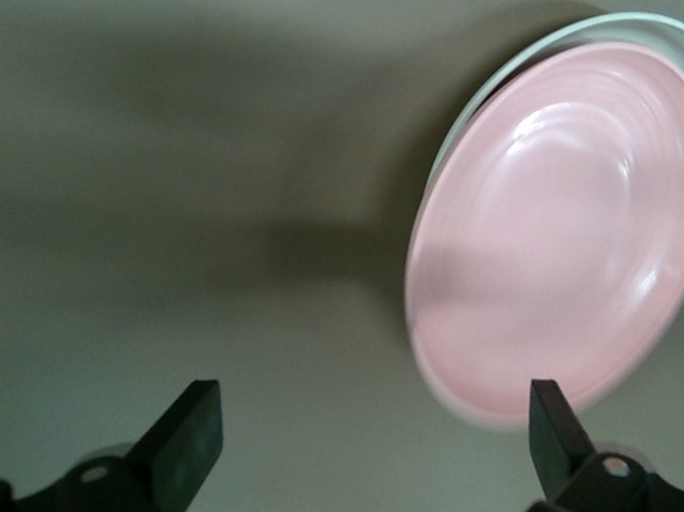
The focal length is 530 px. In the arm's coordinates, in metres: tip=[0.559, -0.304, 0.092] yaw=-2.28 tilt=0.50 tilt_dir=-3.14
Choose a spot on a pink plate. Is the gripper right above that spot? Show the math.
Pink plate: pixel (560, 234)
Where the gripper would land: (318, 245)
Error right in the image ≈ 0.126 m
Error up in the image ≈ -0.017 m (measured in the arm's xy plane; from this camera angle, the point appears above the landing spot)
Image right, in the arm's axes = (cos(yaw), sin(yaw)) = (cos(-2.28), sin(-2.28)) = (-0.651, -0.759)
Image up, in the arm's axes = (-sin(yaw), cos(yaw)) = (0.759, -0.651)
Move = error right * image right + error up * image up = 0.126 * (-0.651, -0.759) + (-0.017) * (0.759, -0.651) = (-0.095, -0.085) m
Goal = tip + move = (0.559, -0.304) + (-0.095, -0.085) = (0.464, -0.389) m
Length of the move = sqrt((-0.095)^2 + (-0.085)^2) = 0.127 m
Lined up (within 0.02 m)? 0.127 >= 0.02, so no
